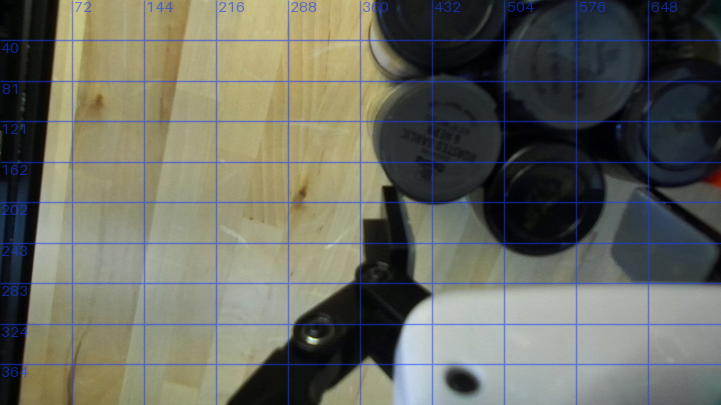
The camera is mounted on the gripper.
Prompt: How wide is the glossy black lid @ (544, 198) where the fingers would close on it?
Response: 4.4 cm.

